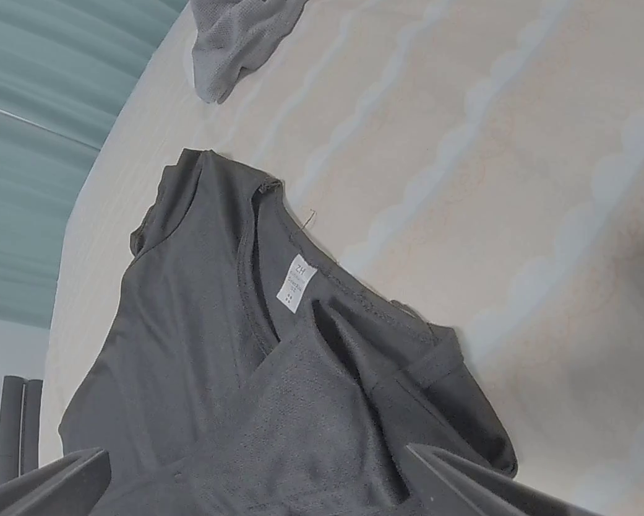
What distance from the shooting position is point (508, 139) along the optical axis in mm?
150

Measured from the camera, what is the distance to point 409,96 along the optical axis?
195 mm

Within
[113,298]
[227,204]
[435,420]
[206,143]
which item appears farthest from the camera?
[113,298]

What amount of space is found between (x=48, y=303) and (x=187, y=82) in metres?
2.339

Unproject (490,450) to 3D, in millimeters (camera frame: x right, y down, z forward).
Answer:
(71, 73, 110)

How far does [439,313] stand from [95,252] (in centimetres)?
71.8

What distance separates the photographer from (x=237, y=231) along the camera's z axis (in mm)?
250

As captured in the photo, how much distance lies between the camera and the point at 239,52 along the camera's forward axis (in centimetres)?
30.8

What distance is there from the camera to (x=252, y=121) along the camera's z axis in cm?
30.2

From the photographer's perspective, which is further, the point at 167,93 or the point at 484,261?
the point at 167,93

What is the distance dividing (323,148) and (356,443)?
18.8 centimetres

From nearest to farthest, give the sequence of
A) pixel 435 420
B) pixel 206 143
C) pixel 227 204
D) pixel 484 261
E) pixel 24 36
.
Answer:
1. pixel 435 420
2. pixel 484 261
3. pixel 227 204
4. pixel 206 143
5. pixel 24 36

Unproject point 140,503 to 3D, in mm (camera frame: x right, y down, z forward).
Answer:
(-169, 243, 226)

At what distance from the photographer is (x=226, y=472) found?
0.178 metres

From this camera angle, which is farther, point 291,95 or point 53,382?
point 53,382

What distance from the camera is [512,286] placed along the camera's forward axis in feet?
0.432

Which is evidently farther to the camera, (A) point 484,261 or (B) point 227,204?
(B) point 227,204

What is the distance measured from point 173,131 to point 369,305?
44.8cm

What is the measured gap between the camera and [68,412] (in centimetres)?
41.8

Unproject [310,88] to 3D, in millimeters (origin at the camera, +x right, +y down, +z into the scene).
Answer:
(-5, -143, 260)

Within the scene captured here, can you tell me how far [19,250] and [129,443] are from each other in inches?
81.38

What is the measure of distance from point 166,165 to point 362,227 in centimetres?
33.2

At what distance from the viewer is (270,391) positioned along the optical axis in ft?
0.567
